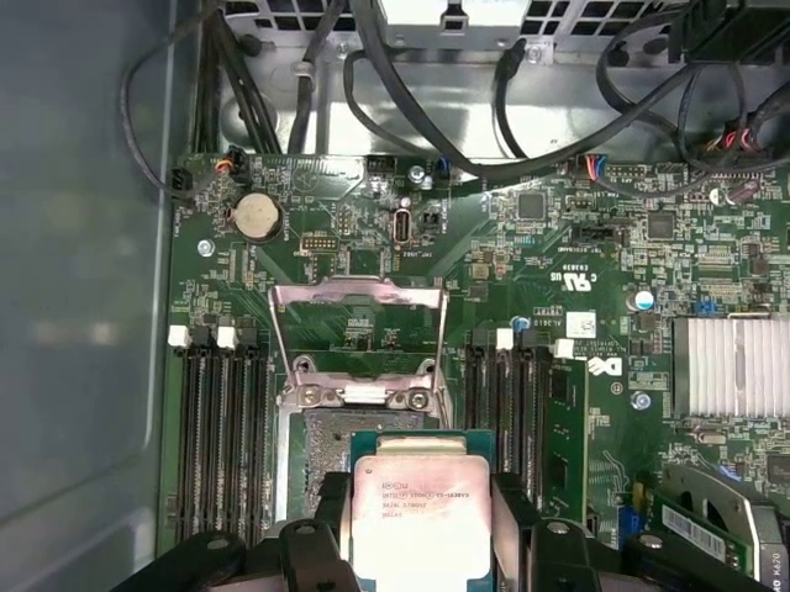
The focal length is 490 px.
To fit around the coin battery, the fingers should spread 23 millimetres.
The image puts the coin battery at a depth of 216 millimetres.
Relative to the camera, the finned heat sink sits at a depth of 205 millimetres.
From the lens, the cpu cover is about 217 millimetres away.
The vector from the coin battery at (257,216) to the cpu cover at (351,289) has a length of 52 millimetres.
